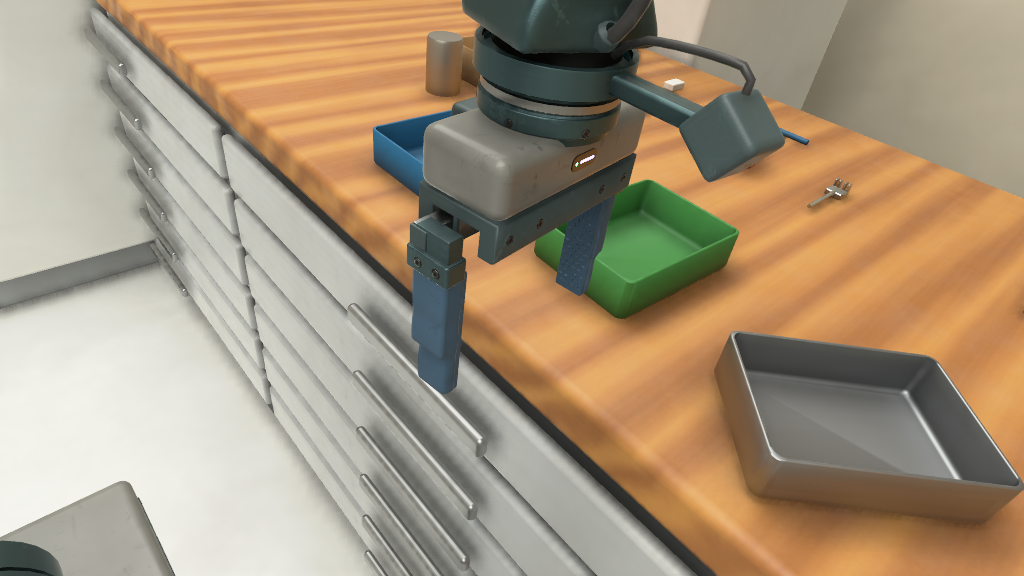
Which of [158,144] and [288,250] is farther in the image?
[158,144]

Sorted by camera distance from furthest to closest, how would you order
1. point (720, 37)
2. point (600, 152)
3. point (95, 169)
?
point (95, 169) → point (720, 37) → point (600, 152)

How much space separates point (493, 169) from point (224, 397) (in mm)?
1583

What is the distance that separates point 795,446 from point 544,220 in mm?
358

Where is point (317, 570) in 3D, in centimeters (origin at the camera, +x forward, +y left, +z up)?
(126.3, 40.8, -59.3)

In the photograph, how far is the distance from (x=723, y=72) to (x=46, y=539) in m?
1.499

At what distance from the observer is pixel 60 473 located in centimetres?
136.5

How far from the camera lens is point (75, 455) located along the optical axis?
4.607 ft

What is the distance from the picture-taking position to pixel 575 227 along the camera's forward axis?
0.362m

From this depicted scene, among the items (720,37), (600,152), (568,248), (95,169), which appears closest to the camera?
(600,152)

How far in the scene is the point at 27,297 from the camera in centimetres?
175.9

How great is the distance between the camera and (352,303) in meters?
0.790

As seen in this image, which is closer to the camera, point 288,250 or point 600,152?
point 600,152

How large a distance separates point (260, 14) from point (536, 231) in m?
1.243

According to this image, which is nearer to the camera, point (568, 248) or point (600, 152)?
point (600, 152)

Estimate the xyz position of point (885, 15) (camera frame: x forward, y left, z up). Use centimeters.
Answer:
(191.2, -118.5, 86.5)

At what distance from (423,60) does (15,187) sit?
3.925 ft

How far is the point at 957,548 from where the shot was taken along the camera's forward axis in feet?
1.464

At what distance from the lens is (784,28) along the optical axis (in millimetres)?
1541

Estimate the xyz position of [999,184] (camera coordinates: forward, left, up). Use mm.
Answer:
(1843, -1492, 317)

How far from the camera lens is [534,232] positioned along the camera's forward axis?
268 mm

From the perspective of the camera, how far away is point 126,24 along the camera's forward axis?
122.4 cm

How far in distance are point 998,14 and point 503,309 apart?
195.1 cm
